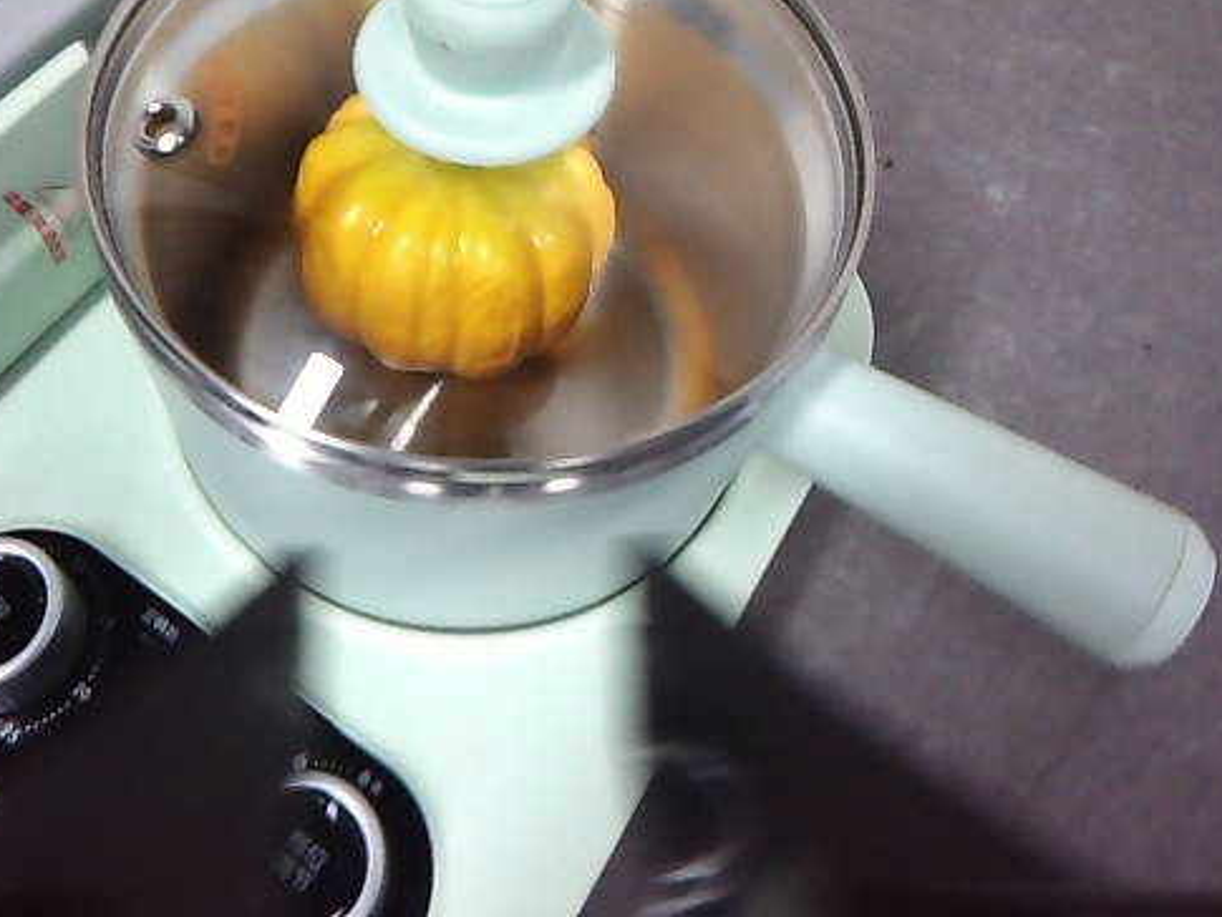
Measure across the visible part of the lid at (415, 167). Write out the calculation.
Actual size ≈ 15.2 cm
Edges: (86, 167), (867, 167)
Size in pixels = 867 - 86 = 781 px
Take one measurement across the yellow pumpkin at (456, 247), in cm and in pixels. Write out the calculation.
Actual size ≈ 7.6 cm
Edges: (295, 215), (596, 276)
Size in pixels = sqrt((596 - 295)^2 + (276 - 215)^2) = 307 px
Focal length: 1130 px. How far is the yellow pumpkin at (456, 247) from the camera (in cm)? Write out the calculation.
Distance from the camera = focal length * actual size / size in pixels = 1130 * 7.6 / 307 = 28.0 cm
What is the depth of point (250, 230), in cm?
27.1
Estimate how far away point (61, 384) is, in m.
0.29
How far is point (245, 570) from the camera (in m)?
0.27
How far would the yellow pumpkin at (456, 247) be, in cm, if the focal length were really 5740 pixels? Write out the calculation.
Distance from the camera = focal length * actual size / size in pixels = 5740 * 7.6 / 307 = 142.1 cm
